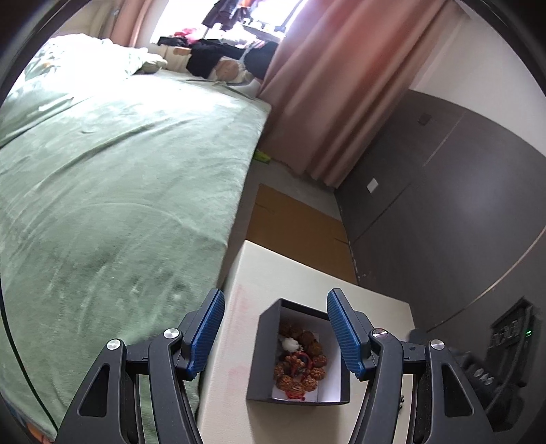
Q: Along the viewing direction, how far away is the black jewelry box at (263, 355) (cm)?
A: Close to 19.4 cm.
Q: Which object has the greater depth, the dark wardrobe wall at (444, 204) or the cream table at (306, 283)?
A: the dark wardrobe wall
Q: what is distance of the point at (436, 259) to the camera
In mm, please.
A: That's 680 mm.
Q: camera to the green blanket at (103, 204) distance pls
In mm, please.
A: That's 241 mm.
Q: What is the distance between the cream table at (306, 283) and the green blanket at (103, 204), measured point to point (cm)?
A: Best guess: 35.5 cm.
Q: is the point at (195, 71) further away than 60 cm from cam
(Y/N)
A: Y
